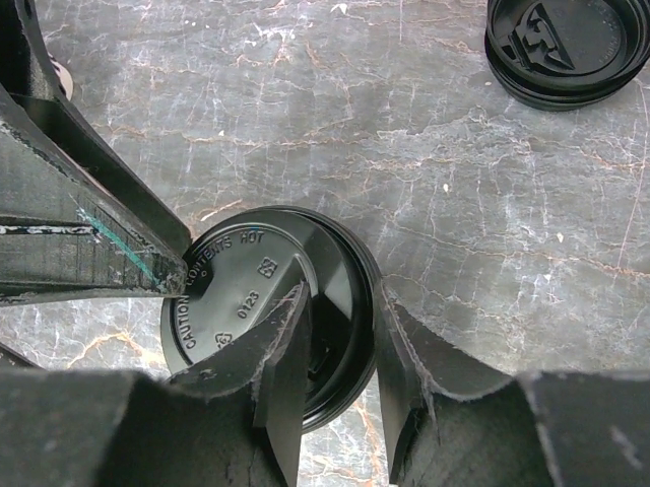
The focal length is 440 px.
depth to the surface at x=610, y=238 ... 24.0 cm
further back: the surface at x=580, y=387 or the surface at x=618, y=190 ... the surface at x=618, y=190
sensor-to-surface at x=347, y=176 distance ... 29.3 cm
nearer item, the surface at x=375, y=113 vs the surface at x=581, y=293 ... the surface at x=581, y=293
